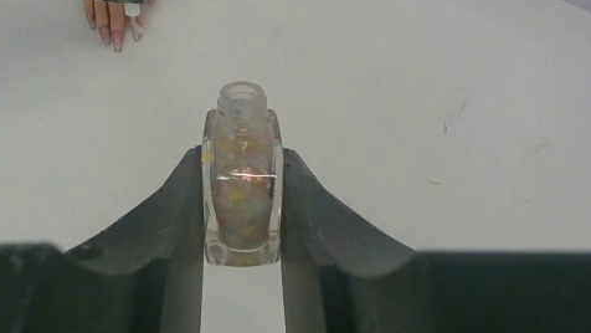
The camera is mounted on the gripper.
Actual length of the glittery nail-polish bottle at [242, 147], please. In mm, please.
47mm.

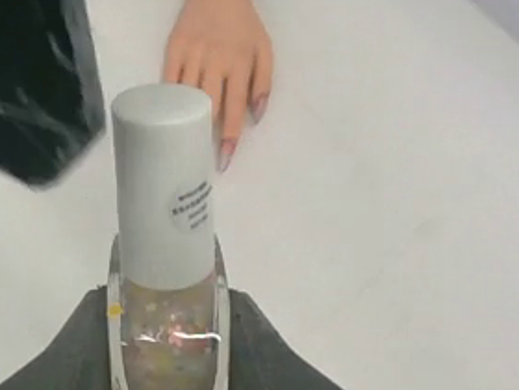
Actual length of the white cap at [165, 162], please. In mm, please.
33mm.

